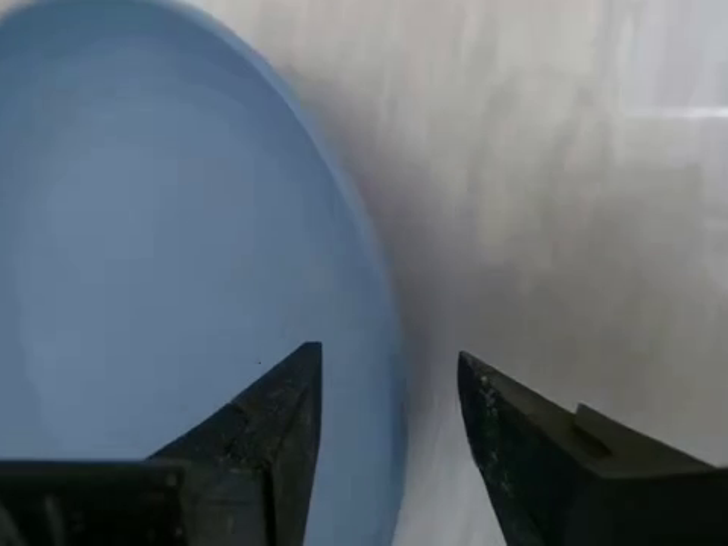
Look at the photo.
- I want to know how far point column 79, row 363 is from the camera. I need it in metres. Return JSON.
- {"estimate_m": 0.176}
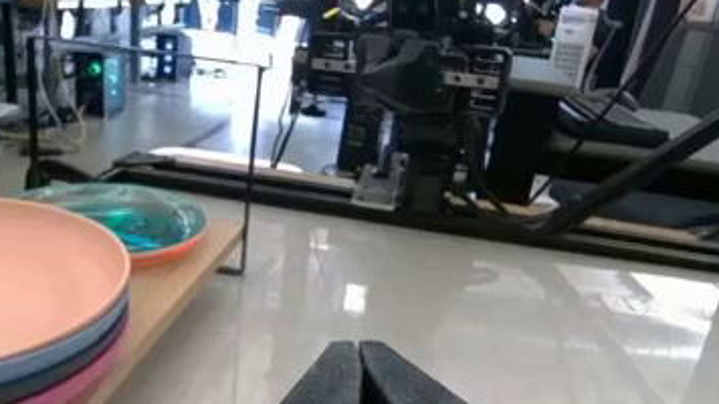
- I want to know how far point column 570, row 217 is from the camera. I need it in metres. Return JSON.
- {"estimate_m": 0.770}
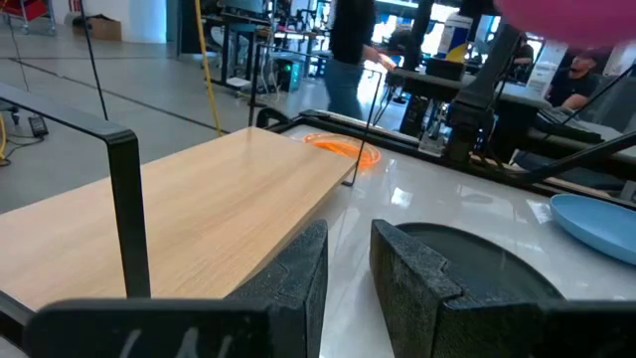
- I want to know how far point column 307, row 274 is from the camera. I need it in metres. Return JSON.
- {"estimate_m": 0.068}
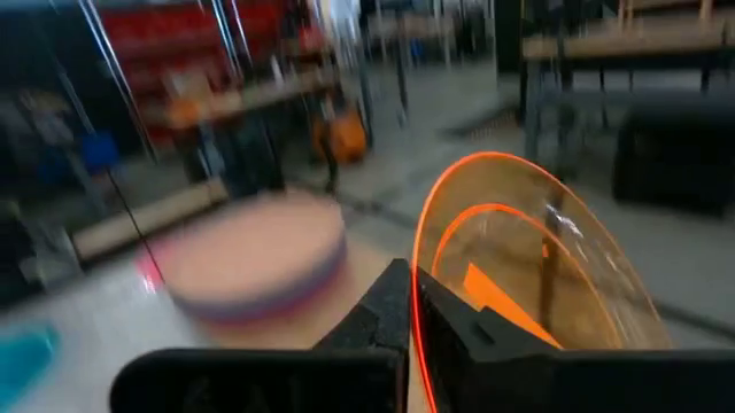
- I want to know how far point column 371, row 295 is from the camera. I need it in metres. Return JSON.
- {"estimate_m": 0.080}
